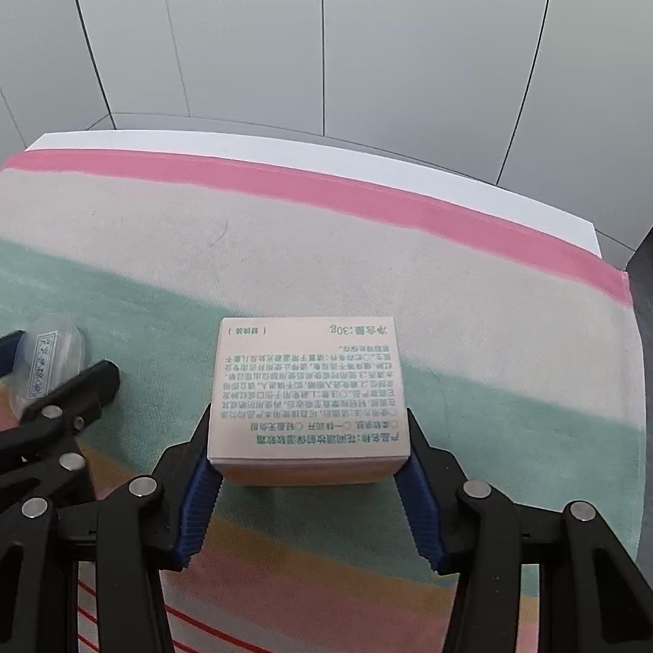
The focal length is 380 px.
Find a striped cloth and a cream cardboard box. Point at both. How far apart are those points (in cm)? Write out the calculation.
Striped cloth: at (308, 613), depth ≈ 10.3 cm
Cream cardboard box: at (308, 406), depth ≈ 9.6 cm
Gap in the image plane ≈ 8.1 cm
Depth gap = 10.3 − 9.6 = 0.7 cm
Distance = √(gap in the image plane² + depth gap²) = √(8.1² + 0.7²) = 8.1 cm
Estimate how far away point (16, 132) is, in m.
0.86
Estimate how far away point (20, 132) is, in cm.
87.0
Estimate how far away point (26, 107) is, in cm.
84.3
